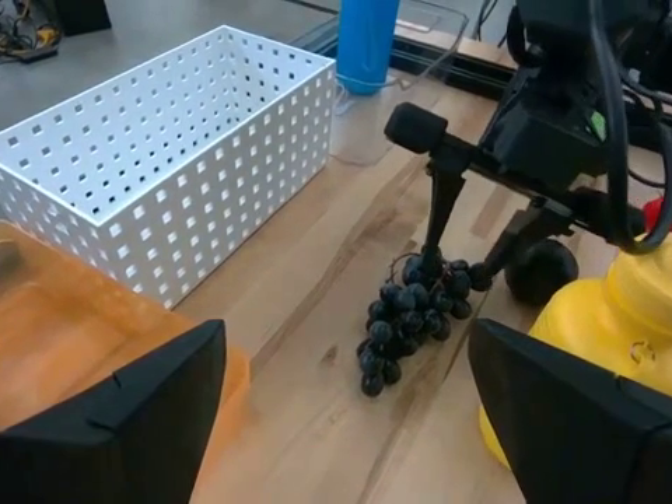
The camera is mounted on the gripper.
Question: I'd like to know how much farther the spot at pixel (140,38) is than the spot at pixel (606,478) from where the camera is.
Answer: about 104.0 inches

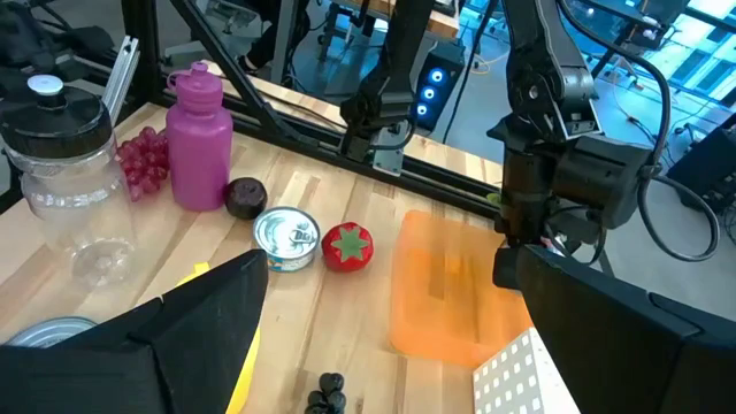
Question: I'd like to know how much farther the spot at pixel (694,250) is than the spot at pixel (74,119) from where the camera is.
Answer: about 84.8 inches

